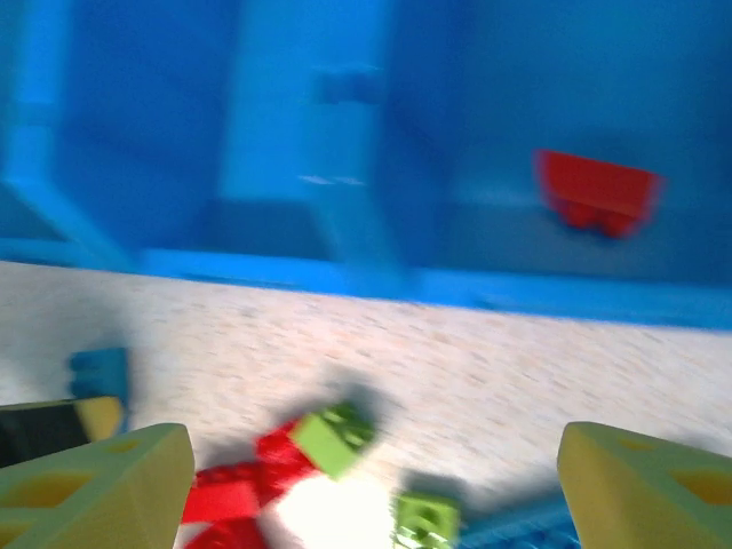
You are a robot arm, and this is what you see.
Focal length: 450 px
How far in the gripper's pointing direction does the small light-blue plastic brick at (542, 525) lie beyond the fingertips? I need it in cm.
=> About 6.2 cm, forward only.
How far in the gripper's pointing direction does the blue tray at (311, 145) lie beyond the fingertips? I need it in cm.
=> About 8.0 cm, forward only.
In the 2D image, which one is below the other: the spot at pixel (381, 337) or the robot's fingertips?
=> In the 2D image, the robot's fingertips are below the spot at pixel (381, 337).
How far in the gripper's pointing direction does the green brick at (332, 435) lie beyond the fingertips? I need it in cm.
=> About 9.5 cm, forward only.
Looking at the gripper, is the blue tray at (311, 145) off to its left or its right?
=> I'm going with left.
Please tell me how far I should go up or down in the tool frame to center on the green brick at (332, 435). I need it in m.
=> It's 0.094 m down in the gripper's frame.
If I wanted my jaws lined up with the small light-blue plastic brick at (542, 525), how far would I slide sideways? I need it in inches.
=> 3.0 in right, approximately.
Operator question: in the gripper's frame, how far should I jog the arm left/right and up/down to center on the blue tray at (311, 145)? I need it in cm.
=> Move the gripper 2.0 cm left and 4.7 cm up.
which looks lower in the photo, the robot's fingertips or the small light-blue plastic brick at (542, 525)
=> In the photo, the small light-blue plastic brick at (542, 525) appears lower than the robot's fingertips.
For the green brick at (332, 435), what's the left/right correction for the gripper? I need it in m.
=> That's 0.019 m left.
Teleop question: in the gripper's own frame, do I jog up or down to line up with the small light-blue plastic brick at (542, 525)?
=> The gripper should go down.
